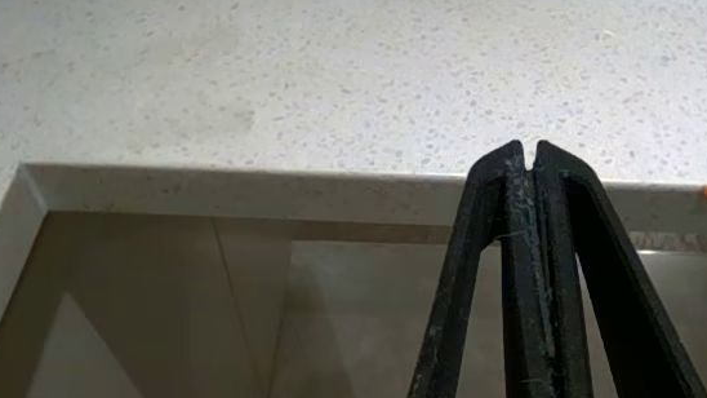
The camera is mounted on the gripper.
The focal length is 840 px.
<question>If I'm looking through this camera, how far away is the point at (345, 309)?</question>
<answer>about 141.3cm</answer>
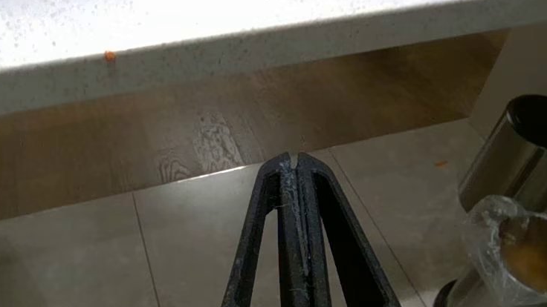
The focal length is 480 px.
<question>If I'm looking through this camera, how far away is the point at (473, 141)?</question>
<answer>about 163.0cm</answer>
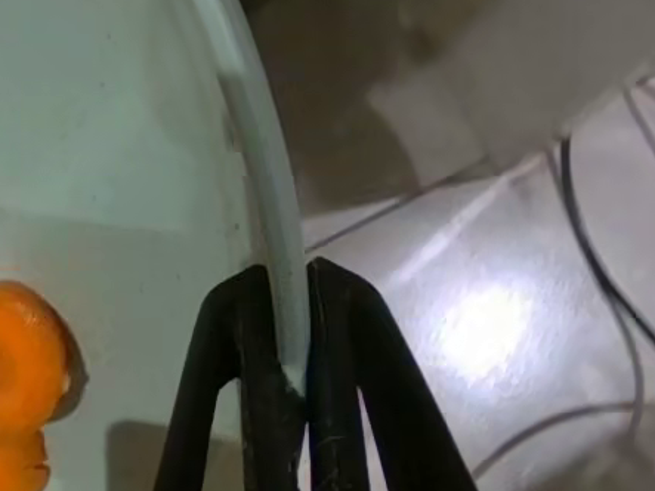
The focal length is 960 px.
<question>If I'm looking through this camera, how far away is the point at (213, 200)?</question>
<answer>about 12.8cm</answer>
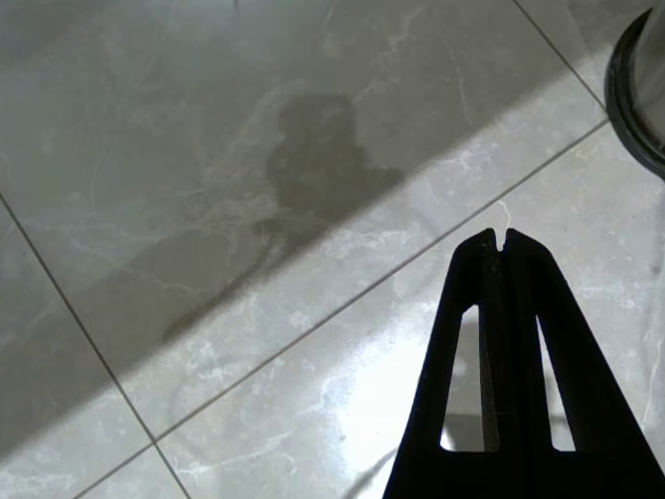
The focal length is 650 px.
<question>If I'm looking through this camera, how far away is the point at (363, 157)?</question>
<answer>about 74.7cm</answer>
